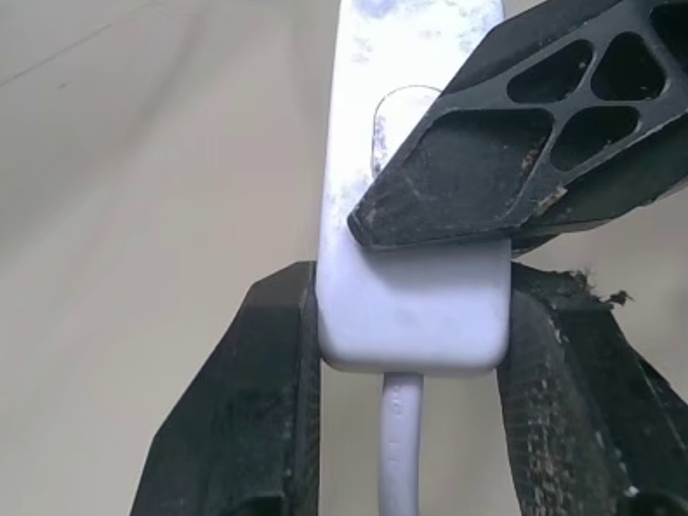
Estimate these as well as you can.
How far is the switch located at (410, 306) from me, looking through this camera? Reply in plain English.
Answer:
From the viewpoint of this photo, the switch located at (410, 306) is 0.084 m away.
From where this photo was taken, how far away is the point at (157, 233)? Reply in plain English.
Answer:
From the lens, the point at (157, 233) is about 0.241 m away.
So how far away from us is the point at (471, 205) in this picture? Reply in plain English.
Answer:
The camera is separated from the point at (471, 205) by 0.079 m.
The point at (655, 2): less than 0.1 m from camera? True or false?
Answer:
true
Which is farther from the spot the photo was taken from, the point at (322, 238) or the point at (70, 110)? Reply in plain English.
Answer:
Of the two, the point at (322, 238) and the point at (70, 110), the farther is the point at (70, 110).
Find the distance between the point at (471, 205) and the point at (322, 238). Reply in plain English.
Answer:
Taking depth into account, the point at (471, 205) and the point at (322, 238) are 0.021 m apart.
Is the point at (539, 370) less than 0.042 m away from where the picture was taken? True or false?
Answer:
false
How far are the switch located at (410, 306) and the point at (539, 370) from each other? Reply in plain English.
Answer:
The real-world distance between the switch located at (410, 306) and the point at (539, 370) is approximately 0.017 m.
